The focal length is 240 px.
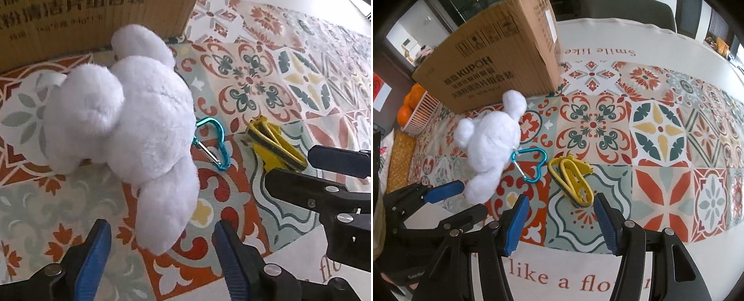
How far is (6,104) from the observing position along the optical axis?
0.483 ft

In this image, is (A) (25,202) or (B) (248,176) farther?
(B) (248,176)

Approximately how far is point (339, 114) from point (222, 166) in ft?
0.64

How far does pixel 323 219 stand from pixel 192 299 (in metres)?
0.10

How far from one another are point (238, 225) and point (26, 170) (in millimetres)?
157

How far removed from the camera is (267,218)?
17.7 cm

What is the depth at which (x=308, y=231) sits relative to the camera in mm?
184

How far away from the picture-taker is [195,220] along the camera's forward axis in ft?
0.52

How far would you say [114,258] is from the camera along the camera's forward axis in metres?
0.14

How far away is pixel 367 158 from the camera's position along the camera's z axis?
5.48 inches

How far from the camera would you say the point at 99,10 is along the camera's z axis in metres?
0.14

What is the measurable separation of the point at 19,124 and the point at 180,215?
0.14 m

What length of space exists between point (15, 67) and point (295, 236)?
276mm

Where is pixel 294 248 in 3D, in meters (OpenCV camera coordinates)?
(0.093, 0.080, 0.174)

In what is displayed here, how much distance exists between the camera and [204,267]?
0.492ft

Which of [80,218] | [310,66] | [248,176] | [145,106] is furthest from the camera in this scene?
[310,66]

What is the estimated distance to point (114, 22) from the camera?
0.533 ft

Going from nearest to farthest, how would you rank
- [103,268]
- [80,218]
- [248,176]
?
[103,268]
[80,218]
[248,176]

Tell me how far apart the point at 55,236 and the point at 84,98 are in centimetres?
9.2

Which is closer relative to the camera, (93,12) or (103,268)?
(103,268)

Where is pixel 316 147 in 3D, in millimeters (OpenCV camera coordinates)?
(107, -4, 174)

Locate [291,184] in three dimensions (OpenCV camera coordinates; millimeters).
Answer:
(61, 19, 128)

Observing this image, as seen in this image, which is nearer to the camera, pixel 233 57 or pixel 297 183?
pixel 297 183
